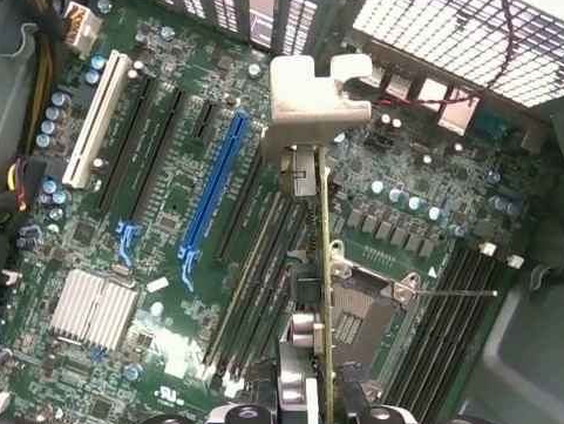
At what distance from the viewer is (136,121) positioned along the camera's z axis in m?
0.28

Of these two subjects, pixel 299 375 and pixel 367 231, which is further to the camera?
pixel 367 231

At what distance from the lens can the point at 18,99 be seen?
0.27 metres

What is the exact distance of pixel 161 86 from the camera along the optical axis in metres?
0.29

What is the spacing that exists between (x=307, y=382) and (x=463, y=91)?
210 mm

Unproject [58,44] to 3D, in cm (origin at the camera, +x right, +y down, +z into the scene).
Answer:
(-13.1, -9.8, 27.1)

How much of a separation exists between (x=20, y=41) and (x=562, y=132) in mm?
295

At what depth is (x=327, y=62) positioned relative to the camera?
294 mm

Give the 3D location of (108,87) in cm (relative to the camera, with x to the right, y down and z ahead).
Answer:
(-10.5, -7.5, 28.1)

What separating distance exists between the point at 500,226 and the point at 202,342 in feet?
0.70

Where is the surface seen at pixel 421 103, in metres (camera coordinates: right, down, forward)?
(0.082, -0.063, 0.275)

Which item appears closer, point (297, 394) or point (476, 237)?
point (297, 394)

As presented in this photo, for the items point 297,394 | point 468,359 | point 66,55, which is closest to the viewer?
point 297,394

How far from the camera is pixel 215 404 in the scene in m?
0.30

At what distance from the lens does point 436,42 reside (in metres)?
0.24

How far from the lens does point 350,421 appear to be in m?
0.11

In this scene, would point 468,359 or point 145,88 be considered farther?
point 468,359

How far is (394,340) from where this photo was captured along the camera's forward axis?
306mm

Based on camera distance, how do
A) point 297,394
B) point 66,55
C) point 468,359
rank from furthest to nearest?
point 468,359 > point 66,55 > point 297,394

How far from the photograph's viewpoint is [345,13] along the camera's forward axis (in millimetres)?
246

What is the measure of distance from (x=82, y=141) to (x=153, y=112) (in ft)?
0.15

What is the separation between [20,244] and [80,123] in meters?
0.08

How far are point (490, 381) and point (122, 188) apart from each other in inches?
10.51
